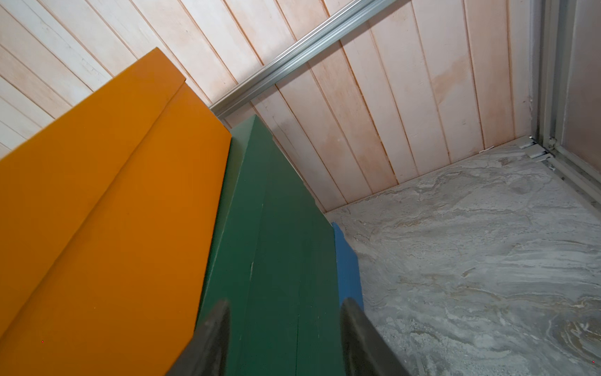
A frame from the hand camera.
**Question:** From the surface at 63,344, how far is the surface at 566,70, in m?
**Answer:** 0.672 m or so.

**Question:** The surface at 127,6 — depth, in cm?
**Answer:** Roughly 39.6 cm from the viewpoint.

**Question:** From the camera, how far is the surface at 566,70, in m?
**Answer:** I'd estimate 0.411 m.

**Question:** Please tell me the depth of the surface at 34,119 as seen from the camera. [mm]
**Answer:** Looks like 517 mm.

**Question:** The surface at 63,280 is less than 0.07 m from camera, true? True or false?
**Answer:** false

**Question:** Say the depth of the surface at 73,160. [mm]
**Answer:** Maybe 119 mm.

